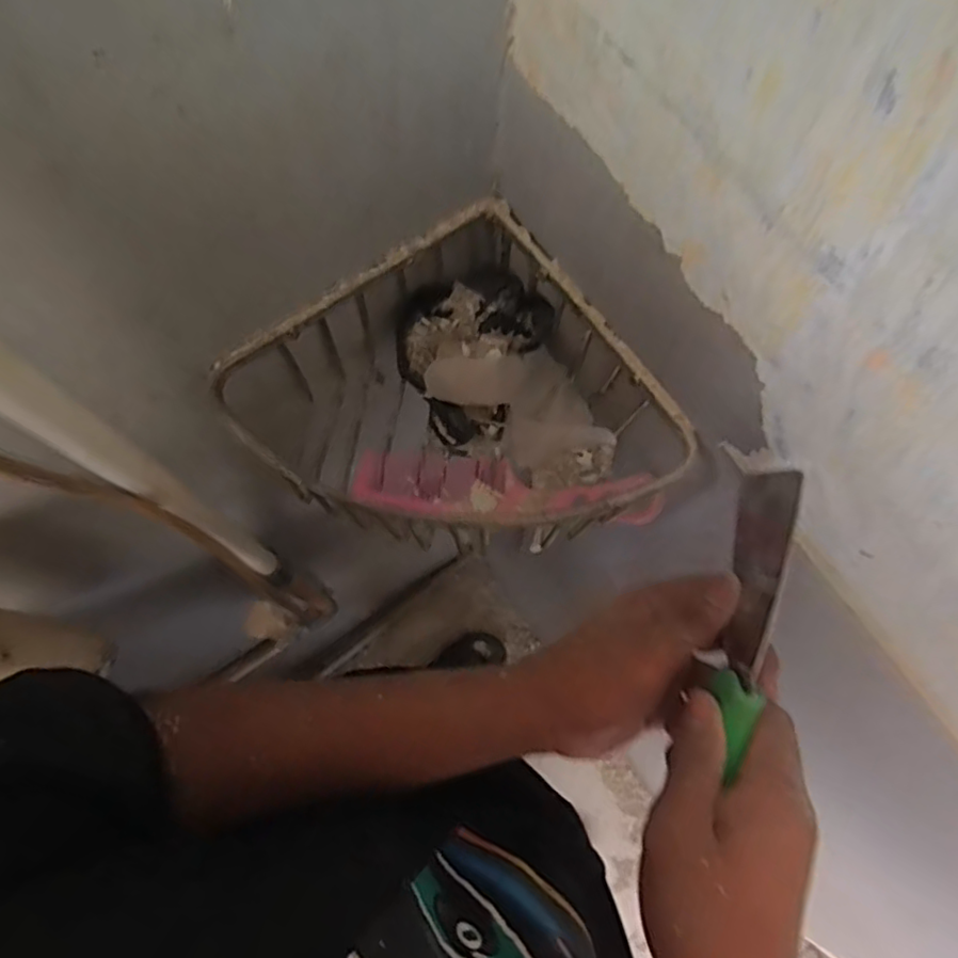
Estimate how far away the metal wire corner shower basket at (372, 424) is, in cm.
41.5
